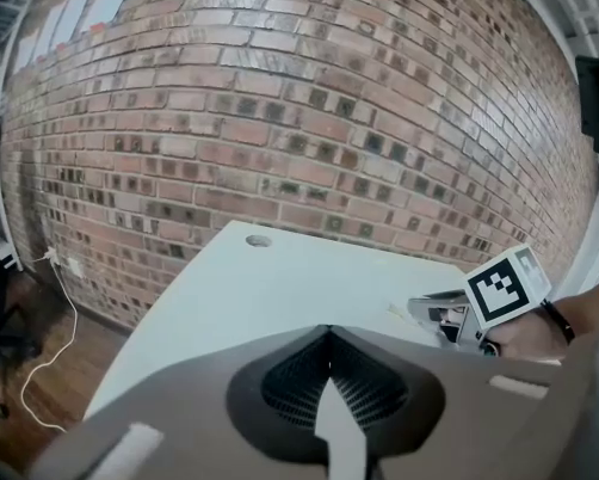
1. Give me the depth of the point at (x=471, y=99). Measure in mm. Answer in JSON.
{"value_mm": 319}
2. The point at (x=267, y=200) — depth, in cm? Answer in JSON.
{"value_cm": 46.8}
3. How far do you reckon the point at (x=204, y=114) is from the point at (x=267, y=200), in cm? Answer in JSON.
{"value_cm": 27.5}
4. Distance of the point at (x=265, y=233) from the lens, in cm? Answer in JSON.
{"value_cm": 44.7}
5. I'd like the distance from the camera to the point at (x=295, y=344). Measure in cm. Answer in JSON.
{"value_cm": 8.5}
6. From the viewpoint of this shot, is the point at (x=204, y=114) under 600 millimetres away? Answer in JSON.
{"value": true}
